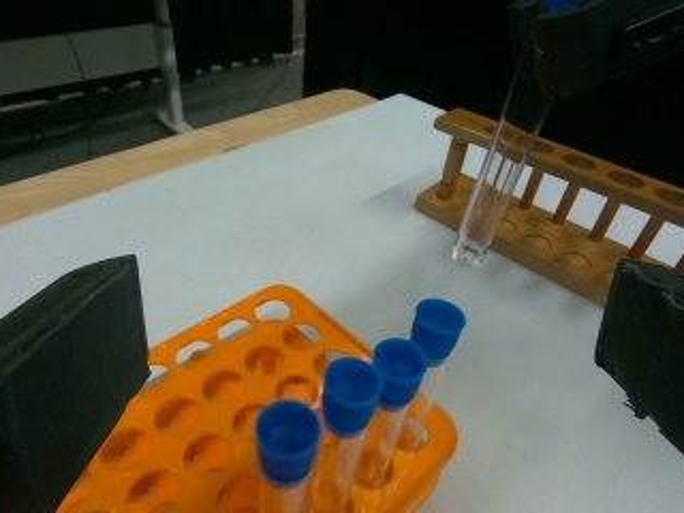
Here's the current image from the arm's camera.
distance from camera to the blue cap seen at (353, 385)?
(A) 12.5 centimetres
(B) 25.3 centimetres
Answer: A
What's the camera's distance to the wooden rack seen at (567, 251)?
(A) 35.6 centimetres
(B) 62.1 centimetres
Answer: A
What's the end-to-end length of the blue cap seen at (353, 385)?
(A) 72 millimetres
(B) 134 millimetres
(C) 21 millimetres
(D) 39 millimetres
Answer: C
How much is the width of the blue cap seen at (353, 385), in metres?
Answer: 0.014 metres
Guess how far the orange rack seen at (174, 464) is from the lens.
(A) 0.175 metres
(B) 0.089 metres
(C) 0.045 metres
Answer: A
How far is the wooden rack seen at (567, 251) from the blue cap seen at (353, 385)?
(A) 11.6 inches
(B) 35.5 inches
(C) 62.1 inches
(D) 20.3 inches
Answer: A
